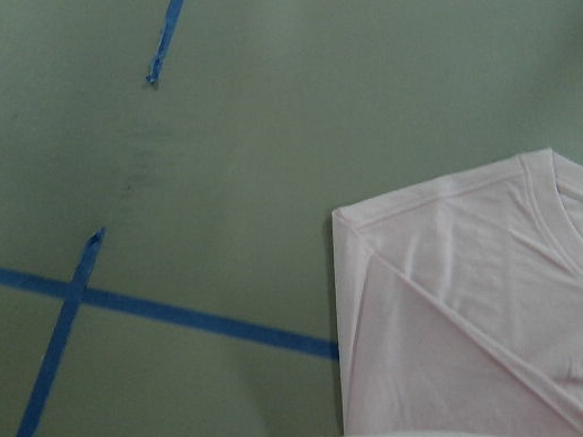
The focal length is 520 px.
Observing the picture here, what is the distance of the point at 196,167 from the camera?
340 millimetres

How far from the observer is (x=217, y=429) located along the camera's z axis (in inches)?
11.29

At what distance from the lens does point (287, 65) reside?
37.2 centimetres

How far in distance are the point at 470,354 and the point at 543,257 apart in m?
0.080

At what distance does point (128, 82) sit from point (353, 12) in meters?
0.173

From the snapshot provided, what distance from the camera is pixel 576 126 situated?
0.369 m

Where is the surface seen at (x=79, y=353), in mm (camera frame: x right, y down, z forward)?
(-121, 77, 295)

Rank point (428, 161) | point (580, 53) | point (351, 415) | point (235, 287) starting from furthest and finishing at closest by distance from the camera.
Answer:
point (580, 53) → point (428, 161) → point (235, 287) → point (351, 415)

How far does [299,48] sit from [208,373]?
0.762ft

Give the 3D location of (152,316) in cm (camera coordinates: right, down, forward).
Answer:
(-8.2, 5.8, 30.6)

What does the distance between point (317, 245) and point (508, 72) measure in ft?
0.636

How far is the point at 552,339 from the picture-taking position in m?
0.315

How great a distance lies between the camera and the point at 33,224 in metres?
0.320

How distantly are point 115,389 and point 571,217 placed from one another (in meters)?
0.300

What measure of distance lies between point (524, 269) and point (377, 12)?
8.33 inches

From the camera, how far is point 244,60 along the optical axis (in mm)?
371

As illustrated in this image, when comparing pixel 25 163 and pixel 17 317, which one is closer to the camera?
pixel 17 317

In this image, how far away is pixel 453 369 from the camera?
0.305 meters

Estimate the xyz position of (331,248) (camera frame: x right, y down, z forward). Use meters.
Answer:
(0.025, 0.019, 0.327)

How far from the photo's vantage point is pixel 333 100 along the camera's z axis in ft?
1.196

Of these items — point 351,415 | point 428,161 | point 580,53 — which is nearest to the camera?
point 351,415

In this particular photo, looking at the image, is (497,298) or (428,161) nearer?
(497,298)
